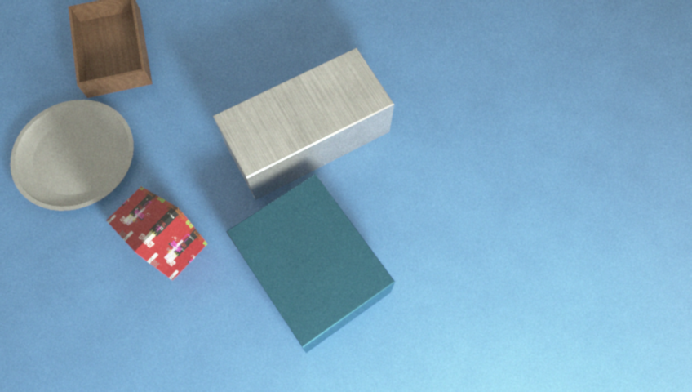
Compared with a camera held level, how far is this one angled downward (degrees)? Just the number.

70

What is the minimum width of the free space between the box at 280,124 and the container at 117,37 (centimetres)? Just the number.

11.9

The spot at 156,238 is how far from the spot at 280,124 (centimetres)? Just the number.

17.1

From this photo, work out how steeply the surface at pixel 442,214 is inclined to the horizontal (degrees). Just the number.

0

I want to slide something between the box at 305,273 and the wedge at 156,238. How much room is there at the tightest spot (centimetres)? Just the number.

3.0

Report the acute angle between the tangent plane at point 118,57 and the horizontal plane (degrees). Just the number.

0

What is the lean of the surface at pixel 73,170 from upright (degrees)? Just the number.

90

